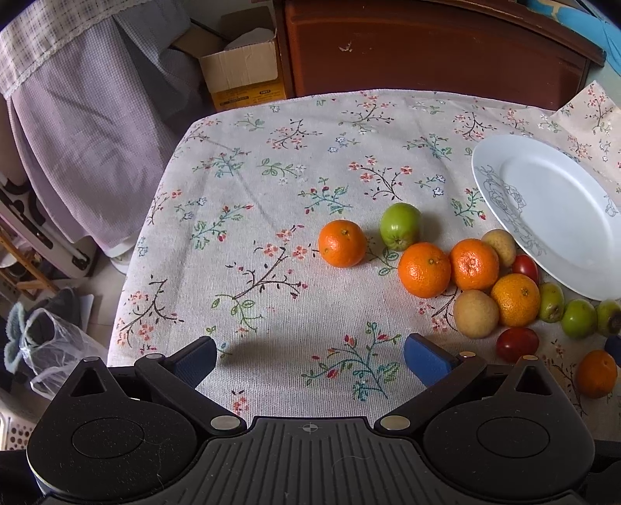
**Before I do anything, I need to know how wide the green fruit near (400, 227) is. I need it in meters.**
about 0.026 m

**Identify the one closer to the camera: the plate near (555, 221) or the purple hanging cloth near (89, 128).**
the plate

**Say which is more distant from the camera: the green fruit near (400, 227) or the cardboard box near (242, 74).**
the cardboard box

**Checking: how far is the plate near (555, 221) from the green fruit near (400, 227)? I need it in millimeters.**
about 163 mm

